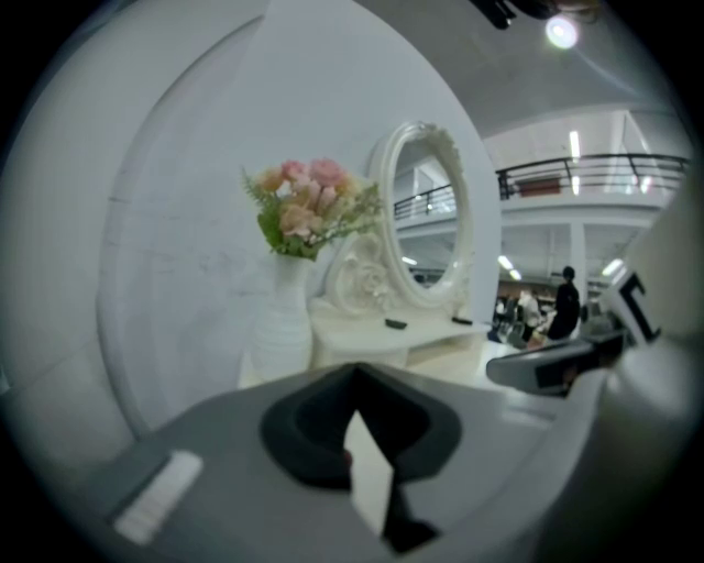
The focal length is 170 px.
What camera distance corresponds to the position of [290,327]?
0.736ft

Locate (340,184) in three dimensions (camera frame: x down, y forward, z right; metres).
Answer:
(-0.110, 0.171, -0.014)

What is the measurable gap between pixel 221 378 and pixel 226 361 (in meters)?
0.045

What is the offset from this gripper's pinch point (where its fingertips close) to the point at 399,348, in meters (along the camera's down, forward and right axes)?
(0.058, 0.152, 0.070)

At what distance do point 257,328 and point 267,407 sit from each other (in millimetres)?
198

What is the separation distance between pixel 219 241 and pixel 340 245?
0.244 meters

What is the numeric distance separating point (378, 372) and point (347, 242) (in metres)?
0.306

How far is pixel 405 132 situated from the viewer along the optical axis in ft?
1.279

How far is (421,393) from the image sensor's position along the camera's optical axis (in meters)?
0.061

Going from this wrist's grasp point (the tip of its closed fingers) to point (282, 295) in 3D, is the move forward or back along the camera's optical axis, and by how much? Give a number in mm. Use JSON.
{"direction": "forward", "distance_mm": 117}

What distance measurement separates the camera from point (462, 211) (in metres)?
0.618

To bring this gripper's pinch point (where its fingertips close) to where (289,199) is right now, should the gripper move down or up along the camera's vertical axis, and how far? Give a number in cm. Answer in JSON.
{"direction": "up", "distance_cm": 15.2}

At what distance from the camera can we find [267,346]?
20.7 cm

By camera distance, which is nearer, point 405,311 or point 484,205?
point 405,311

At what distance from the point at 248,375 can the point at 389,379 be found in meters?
0.261

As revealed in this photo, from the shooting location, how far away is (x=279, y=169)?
0.568 ft

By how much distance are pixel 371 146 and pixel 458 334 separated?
58.4cm

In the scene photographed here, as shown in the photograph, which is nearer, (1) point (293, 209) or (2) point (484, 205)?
(1) point (293, 209)

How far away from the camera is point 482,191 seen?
0.792 m

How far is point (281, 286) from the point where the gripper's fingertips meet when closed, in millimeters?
170

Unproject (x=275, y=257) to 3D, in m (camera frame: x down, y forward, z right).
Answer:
(-0.035, 0.228, -0.113)

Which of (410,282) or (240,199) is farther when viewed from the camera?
(410,282)

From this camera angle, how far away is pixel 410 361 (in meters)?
0.396

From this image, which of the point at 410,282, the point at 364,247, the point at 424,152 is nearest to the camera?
the point at 364,247

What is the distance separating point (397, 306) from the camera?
437 mm

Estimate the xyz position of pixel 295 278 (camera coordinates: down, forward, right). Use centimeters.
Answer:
(-0.5, 23.5, -8.4)

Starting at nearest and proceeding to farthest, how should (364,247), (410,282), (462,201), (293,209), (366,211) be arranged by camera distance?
(293,209) → (366,211) → (364,247) → (410,282) → (462,201)
